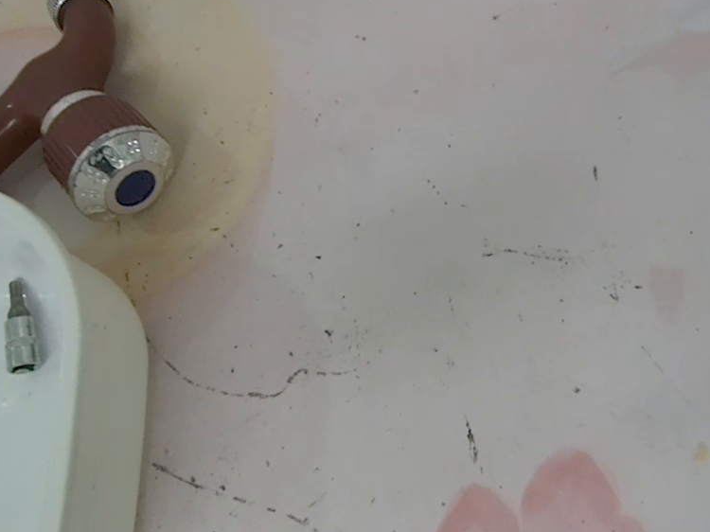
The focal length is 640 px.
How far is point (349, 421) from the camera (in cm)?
22.9
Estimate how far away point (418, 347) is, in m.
0.233
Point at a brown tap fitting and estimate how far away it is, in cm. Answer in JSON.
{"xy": [105, 148], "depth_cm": 21.9}
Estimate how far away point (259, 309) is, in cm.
24.1
